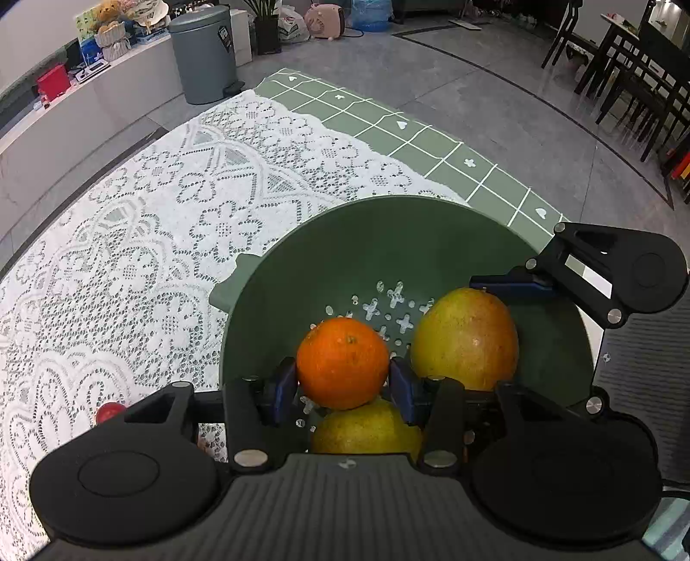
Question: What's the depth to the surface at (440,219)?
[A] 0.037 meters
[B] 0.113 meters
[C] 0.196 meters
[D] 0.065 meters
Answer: C

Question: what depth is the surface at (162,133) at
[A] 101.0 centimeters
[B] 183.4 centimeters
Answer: A

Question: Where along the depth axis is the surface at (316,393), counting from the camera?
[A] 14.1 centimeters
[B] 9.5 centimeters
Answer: A

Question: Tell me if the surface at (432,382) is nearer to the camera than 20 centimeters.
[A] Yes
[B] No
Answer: A

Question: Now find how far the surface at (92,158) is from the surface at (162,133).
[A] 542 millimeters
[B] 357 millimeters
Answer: B

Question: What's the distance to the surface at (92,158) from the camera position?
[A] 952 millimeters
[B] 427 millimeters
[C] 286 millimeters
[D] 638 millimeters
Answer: A

